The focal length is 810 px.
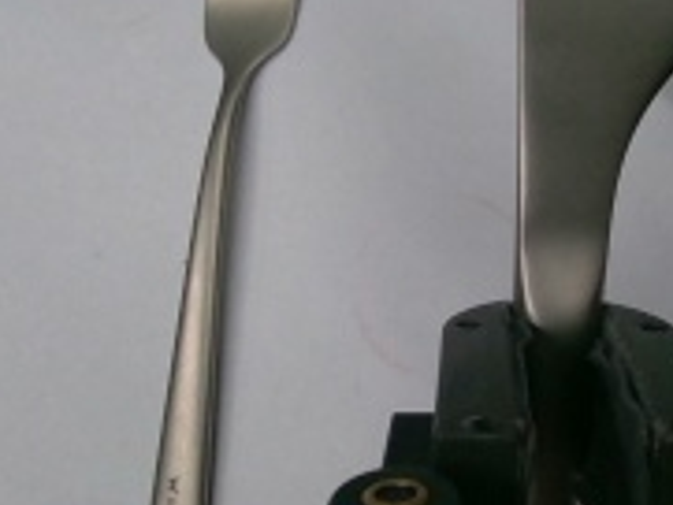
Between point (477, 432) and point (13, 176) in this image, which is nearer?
point (477, 432)

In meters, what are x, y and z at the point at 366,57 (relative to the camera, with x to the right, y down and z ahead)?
(0.008, -0.044, 0.188)

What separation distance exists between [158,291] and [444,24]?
0.290 ft

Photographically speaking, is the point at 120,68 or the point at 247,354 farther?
the point at 120,68

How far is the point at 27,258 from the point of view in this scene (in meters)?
0.206

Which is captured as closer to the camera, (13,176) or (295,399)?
(295,399)

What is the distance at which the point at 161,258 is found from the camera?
194 millimetres

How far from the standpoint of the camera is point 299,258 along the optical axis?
0.595ft

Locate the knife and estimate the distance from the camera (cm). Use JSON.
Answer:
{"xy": [604, 68], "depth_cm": 8.7}

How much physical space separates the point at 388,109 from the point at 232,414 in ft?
0.246

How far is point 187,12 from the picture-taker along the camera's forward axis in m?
0.208

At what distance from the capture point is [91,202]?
204 millimetres

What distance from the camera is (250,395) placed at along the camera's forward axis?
177 mm

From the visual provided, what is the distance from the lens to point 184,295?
0.619 feet

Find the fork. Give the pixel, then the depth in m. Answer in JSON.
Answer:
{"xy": [210, 213], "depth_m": 0.191}

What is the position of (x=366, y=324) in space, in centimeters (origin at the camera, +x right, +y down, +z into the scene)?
(0.7, 1.5, 17.2)

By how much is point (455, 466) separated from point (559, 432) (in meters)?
0.026

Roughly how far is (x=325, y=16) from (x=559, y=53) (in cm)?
11.5

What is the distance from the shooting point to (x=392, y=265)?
0.173 m
